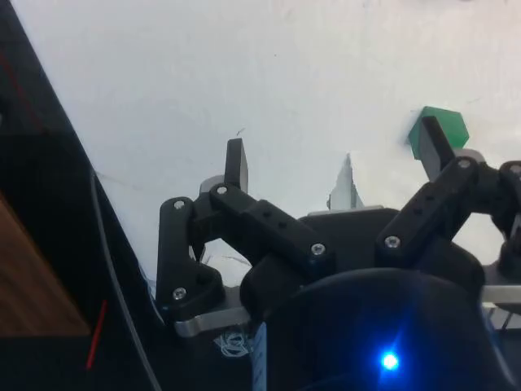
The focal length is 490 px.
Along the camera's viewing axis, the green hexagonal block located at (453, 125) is 61.5 cm out.
